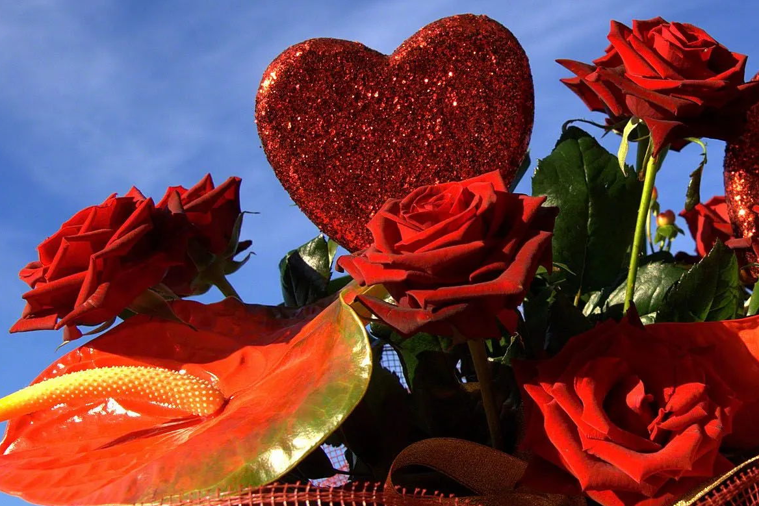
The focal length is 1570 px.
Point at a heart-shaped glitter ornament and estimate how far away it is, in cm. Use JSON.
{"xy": [394, 118], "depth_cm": 62.2}
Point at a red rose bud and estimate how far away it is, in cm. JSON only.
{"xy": [628, 416], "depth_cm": 51.2}
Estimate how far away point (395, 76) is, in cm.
62.7
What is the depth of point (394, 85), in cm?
62.6
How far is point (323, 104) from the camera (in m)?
0.62
